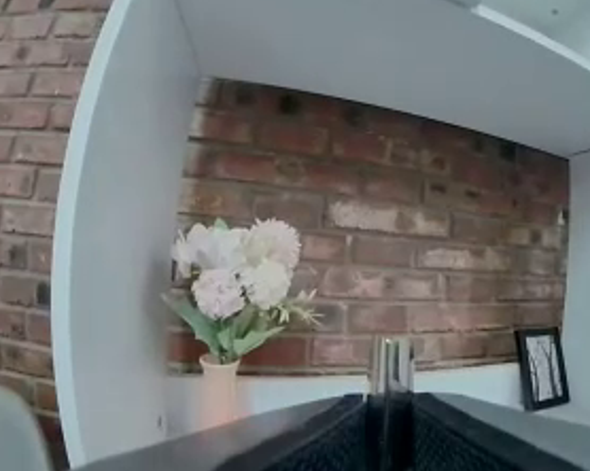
Calculate the distance from the point at (x=457, y=308) to the point at (x=353, y=94). In centimeters, please.
42.7
How long would a straight line from the point at (x=172, y=168) to the point at (x=243, y=96) be in centimeters?
20.2
Given 60 centimeters, is the point at (x=172, y=168) nearer the camera than that?
yes
How much farther than the point at (x=151, y=5) is the point at (x=230, y=380) from the camera in centimeters?
11.7
what's the real distance the point at (x=230, y=380) to the point at (x=255, y=374)
In centimeters, please.
15.6
The point at (x=255, y=374) is how far from the camera in centimeters?
51.1
Which sits further from the lens, the point at (x=243, y=96) or the point at (x=353, y=94)?
point at (x=243, y=96)
Tell me the distance from the viewpoint to the point at (x=457, y=308). In centimeters, please.
54.3
